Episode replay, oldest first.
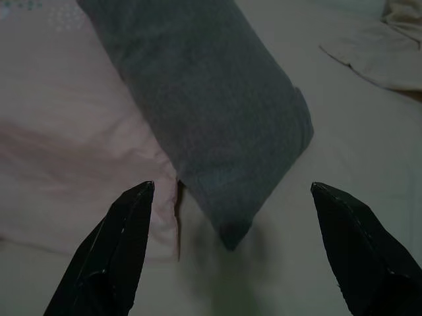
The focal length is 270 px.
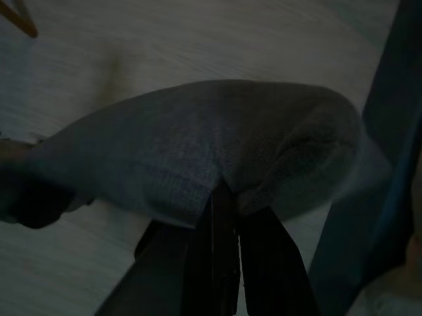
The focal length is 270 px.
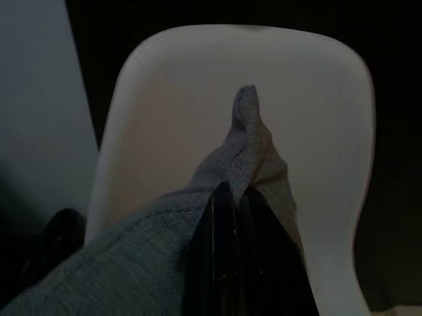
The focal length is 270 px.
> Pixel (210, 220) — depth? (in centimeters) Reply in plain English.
The distance between the camera and pixel (210, 220) comes out to 8.2 centimeters.
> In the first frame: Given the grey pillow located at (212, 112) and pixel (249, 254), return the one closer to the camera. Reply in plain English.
For the grey pillow located at (212, 112) versus pixel (249, 254), closer to the camera is the grey pillow located at (212, 112).
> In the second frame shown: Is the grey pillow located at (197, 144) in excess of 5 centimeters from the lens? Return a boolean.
true
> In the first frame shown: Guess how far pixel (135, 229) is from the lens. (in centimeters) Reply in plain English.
Seen from the camera, pixel (135, 229) lies at a depth of 8.7 centimeters.
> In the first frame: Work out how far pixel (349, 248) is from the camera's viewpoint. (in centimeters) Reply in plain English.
The depth at pixel (349, 248) is 8.3 centimeters.
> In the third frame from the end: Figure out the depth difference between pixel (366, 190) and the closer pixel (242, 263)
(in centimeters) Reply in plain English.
Pixel (366, 190) is farther from the camera than pixel (242, 263) by 7.8 centimeters.
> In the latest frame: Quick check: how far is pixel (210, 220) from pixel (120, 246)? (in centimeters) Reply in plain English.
Pixel (120, 246) lies at a distance from pixel (210, 220) of about 3.8 centimeters.
